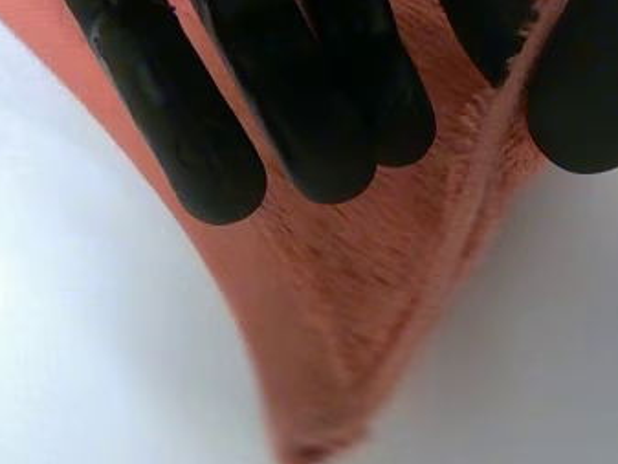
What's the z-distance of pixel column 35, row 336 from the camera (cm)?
about 25.2cm

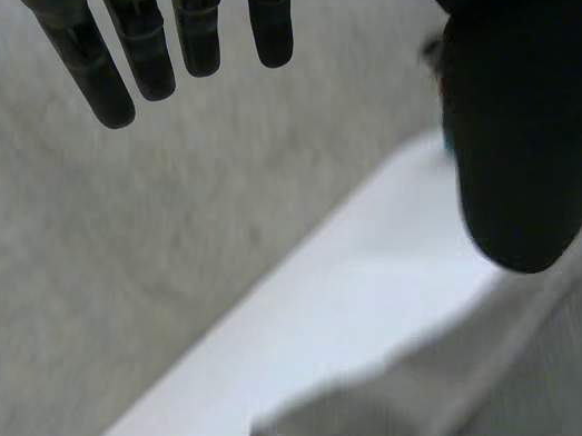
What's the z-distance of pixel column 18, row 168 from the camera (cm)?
about 57.4cm

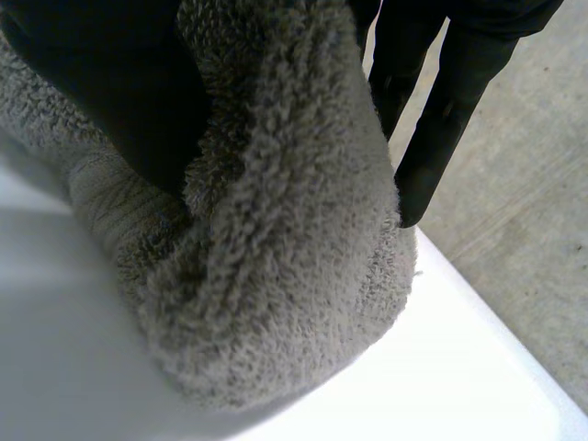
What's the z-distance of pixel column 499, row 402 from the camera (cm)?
about 26.2cm

